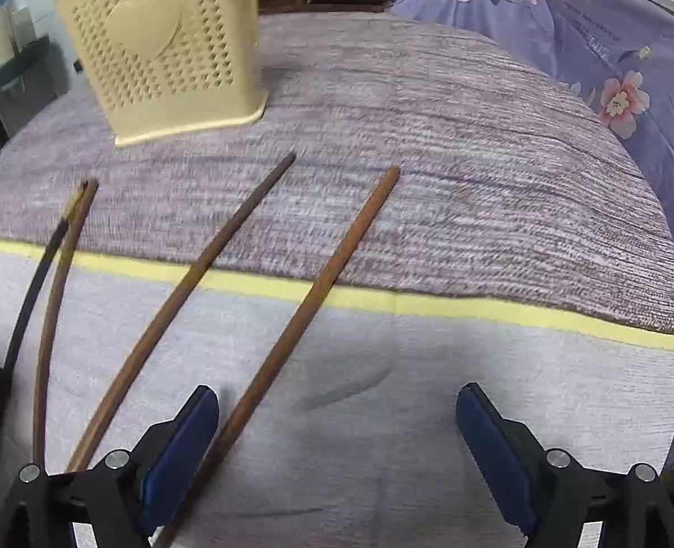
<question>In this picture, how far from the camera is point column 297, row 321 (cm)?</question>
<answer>Its depth is about 14.2cm.</answer>
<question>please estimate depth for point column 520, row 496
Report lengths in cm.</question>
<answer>It's roughly 6.0cm from the lens.</answer>
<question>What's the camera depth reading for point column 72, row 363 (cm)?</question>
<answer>It's roughly 12.9cm from the lens.</answer>
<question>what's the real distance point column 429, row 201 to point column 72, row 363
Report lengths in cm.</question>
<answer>It comes to 20.6cm.</answer>
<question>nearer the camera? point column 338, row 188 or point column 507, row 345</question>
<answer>Point column 507, row 345, I think.</answer>
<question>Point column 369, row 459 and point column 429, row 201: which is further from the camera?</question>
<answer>Point column 429, row 201 is farther.</answer>
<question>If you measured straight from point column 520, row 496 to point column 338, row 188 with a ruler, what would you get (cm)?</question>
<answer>It's about 16.9cm.</answer>
